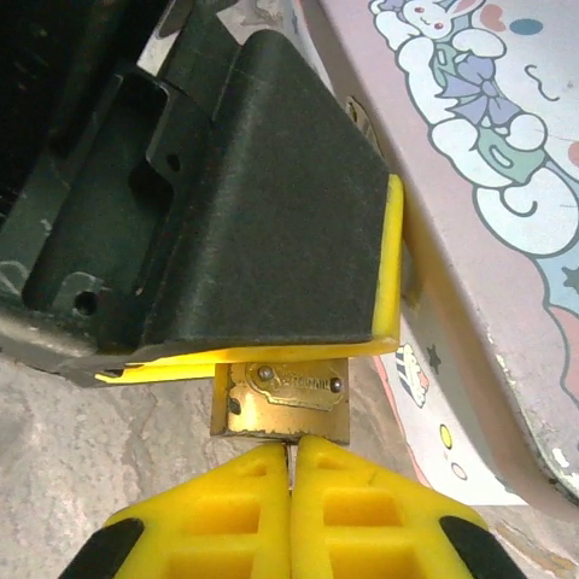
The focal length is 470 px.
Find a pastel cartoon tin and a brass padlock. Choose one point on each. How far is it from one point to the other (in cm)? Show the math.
Pastel cartoon tin: at (526, 181), depth ≈ 9.5 cm
Brass padlock: at (282, 402), depth ≈ 9.1 cm
Difference in the image plane ≈ 6.6 cm
Depth difference = 9.5 − 9.1 = 0.4 cm
Total distance = √(difference in the image plane² + depth difference²) = √(6.6² + 0.4²) = 6.6 cm
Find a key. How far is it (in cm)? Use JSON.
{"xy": [288, 448], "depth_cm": 8.9}
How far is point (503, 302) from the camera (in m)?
0.085
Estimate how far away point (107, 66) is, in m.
0.063
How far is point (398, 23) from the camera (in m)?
0.116
